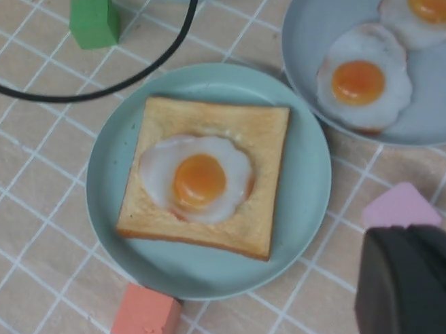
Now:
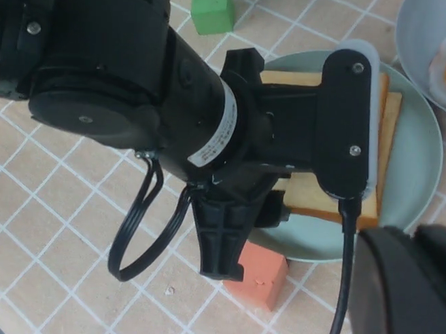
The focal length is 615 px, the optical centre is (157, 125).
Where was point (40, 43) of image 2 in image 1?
moved
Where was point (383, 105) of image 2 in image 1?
[271, 120]
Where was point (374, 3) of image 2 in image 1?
[260, 9]
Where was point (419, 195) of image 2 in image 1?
[311, 217]
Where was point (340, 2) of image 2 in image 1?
[226, 8]
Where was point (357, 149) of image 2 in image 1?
moved
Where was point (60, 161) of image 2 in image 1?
out of view
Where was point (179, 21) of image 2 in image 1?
[59, 35]
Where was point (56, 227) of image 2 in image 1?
out of view
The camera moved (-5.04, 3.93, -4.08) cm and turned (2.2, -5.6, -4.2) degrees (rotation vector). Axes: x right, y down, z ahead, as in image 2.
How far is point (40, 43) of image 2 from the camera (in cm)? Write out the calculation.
Same point in image 1: it moved, so can't triangulate
Depth by eye ~ 23.8 cm
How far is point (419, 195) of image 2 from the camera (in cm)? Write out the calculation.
Same point in image 1: (311, 217)
Lens distortion: small
With the camera's turn undone = (311, 217) rotated by (-2.2, 5.6, 4.2) degrees = (370, 258)
Parallax in y = 258 - 195 = 63 px
Pixels from centre = 258 - 125 = 133 px
Depth = (focal length * move down - pixels from centre * move ahead) / parallax = (615 * 3.93 - 133 * (-4.08)) / 63 = (2416.95 - (-542.64)) / 63 = 2959.59 / 63 = 47.0 cm
